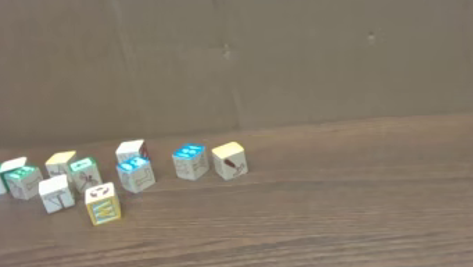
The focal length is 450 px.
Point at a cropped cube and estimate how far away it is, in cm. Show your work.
Pixel: (230, 166)
Endpoints: (224, 144), (235, 177)
Size in the image = sqrt((235 - 224)^2 + (177 - 144)^2) = 35 px
True size ≈ 4.1 cm
Distance = focal length * true size / size in the image = 450 * 4.1 / 35 = 52.7 cm
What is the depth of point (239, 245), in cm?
41.2
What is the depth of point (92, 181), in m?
0.552
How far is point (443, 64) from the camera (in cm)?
57.9
